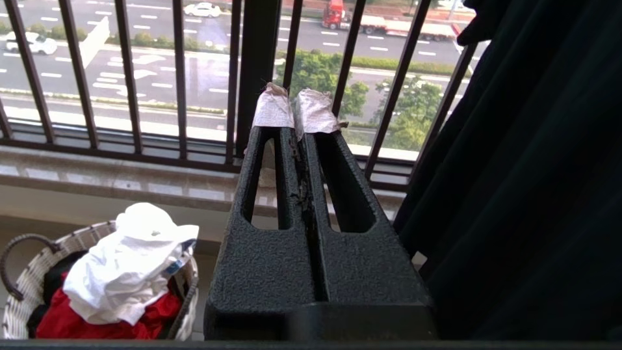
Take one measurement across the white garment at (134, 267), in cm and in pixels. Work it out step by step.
True size ≈ 16.3 cm
Endpoints: (102, 238), (163, 293)
Apparent size = √((163 − 102)² + (293 − 238)²) = 82 px
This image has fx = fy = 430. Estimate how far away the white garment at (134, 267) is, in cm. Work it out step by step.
Distance from the camera = focal length × true size / apparent size = 430 × 16.3 / 82 = 85.5 cm
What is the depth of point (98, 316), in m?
0.790
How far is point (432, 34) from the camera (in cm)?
88.0
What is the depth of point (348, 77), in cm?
99.0
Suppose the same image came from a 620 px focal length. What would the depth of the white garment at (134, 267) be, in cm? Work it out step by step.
Distance from the camera = focal length × true size / apparent size = 620 × 16.3 / 82 = 123.2 cm
